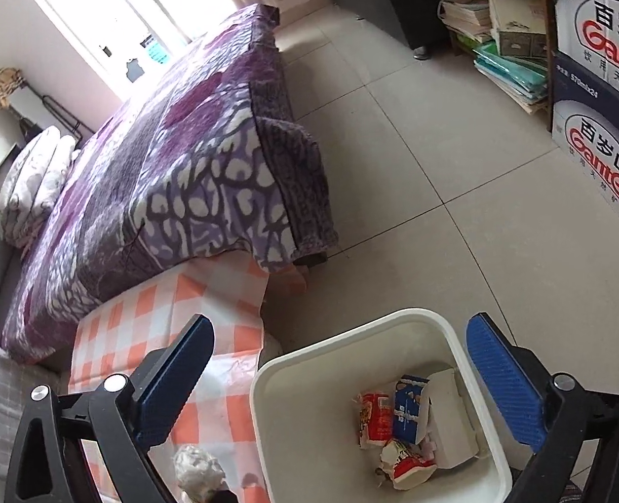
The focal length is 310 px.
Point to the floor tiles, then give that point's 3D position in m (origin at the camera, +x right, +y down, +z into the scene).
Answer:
[443,215], at (0.273, -0.072, 0.593)

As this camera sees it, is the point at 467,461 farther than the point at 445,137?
No

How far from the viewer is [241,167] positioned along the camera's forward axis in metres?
0.440

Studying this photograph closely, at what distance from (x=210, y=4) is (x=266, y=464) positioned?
2.584 m

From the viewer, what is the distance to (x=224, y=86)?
56.1 centimetres

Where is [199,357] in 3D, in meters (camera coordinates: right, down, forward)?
(-0.039, 0.037, 0.101)

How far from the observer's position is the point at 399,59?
94.6cm

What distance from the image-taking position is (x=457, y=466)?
0.351 metres

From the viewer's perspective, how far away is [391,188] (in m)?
0.692

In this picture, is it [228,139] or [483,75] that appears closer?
[228,139]

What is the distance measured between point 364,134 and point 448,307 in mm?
544

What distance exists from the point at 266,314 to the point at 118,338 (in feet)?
1.099

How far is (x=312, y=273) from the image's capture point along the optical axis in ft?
2.268

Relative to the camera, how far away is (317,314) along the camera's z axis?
636mm

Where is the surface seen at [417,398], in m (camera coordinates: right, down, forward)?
(0.151, 0.216, 0.399)

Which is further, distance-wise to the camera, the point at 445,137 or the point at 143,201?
the point at 445,137

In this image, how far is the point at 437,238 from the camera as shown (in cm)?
57.8

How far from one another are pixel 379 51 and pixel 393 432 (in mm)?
1256
